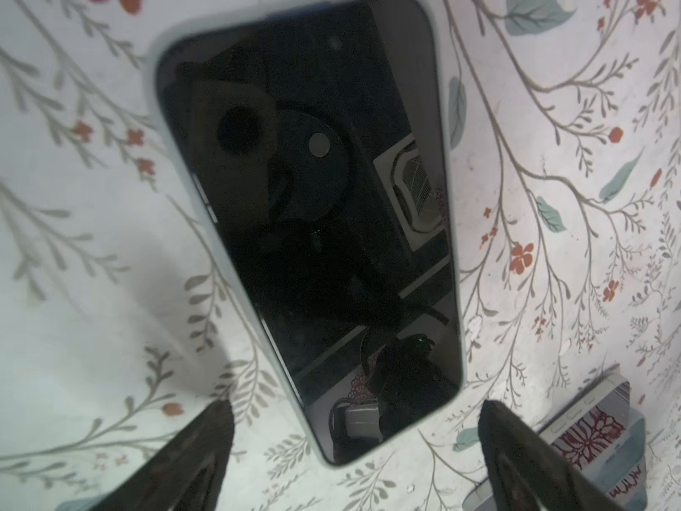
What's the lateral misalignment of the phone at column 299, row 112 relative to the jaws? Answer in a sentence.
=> The left/right displacement of the phone at column 299, row 112 relative to the tool tip is 17 millimetres to the left.
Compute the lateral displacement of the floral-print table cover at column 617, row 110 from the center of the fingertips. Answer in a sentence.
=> To be in line with the floral-print table cover, the fingertips should slide 110 millimetres to the right.
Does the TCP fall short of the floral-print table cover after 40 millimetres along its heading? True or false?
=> true
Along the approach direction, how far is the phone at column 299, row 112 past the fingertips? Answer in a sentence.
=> The forward offset of the phone at column 299, row 112 from the gripper's fingertips along the tool axis is 23 millimetres.
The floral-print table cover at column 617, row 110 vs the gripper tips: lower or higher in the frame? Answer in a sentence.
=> In the frame, the floral-print table cover at column 617, row 110 appears higher than the gripper tips.
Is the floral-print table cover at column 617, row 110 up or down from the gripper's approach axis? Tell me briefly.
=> It's up.
